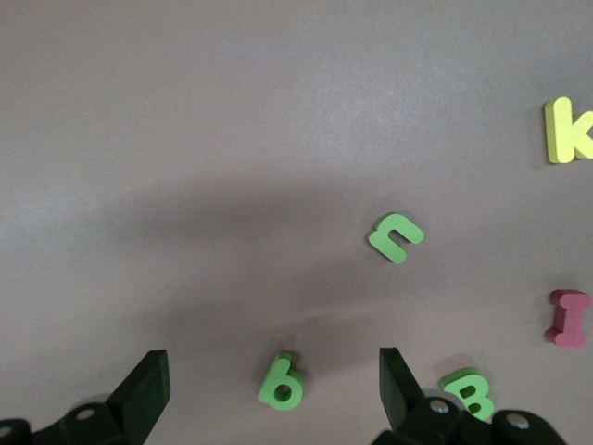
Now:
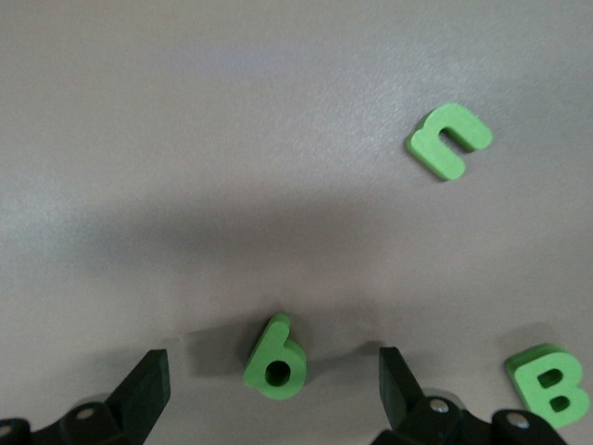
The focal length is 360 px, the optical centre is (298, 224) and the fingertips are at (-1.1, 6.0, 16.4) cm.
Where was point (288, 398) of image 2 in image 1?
[291, 409]
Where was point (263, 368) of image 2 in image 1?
[273, 389]
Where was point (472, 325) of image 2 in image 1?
[416, 356]
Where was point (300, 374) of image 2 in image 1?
[299, 392]
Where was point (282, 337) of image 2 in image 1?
[285, 368]
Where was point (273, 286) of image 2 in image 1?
[278, 331]
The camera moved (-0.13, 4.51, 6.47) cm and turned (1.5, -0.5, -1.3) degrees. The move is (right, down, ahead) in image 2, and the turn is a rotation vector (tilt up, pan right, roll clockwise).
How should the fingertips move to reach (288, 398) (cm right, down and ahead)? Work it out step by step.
Match in image 1: (291, 409)
Lens distortion: small
With the camera's turn undone = (291, 409) rotated by (-1.5, 0.5, 1.3) degrees = (290, 421)
Parallax in y = 421 − 398 = 23 px
Pixels from centre = 421 − 224 = 197 px
Depth = (focal length × move down − pixels from centre × move ahead) ÷ parallax = (360 × 4.51 − 197 × 6.47) ÷ 23 = (1623.6 − 1274.59) ÷ 23 = 349.01 ÷ 23 = 15.2 cm
Right of the camera = (x − centre x) × depth ÷ focal length = (288 − 298) × 15.2 ÷ 360 = -0.4 cm
Down from the camera = (y − centre y) × depth ÷ focal length = (398 − 224) × 15.2 ÷ 360 = 7.3 cm
From the fingertips = (right, down, depth) − fingertips = (-0.4, 7.3, 15.2) − (-1.1, 6.0, 16.4) = (0.7, 1.3, -1.2) cm
Between the fingers? maybe
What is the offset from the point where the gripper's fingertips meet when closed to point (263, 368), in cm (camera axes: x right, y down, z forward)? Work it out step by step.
Match in image 1: (273, 389)
Lens distortion: small
With the camera's turn undone = (273, 389) rotated by (-1.5, 0.5, 1.3) degrees = (272, 400)
Parallax in y = 400 − 368 = 32 px
Pixels from centre = 400 − 224 = 176 px
Depth = (focal length × move down − pixels from centre × move ahead) ÷ parallax = (360 × 4.51 − 176 × 6.47) ÷ 32 = (1623.6 − 1138.72) ÷ 32 = 484.88 ÷ 32 = 15.2 cm
Right of the camera = (x − centre x) × depth ÷ focal length = (263 − 298) × 15.2 ÷ 360 = -1.5 cm
Down from the camera = (y − centre y) × depth ÷ focal length = (368 − 224) × 15.2 ÷ 360 = 6.1 cm
From the fingertips = (right, down, depth) − fingertips = (-1.5, 6.1, 15.2) − (-1.1, 6.0, 16.4) = (-0.4, 0.1, -1.2) cm
Between the fingers? yes
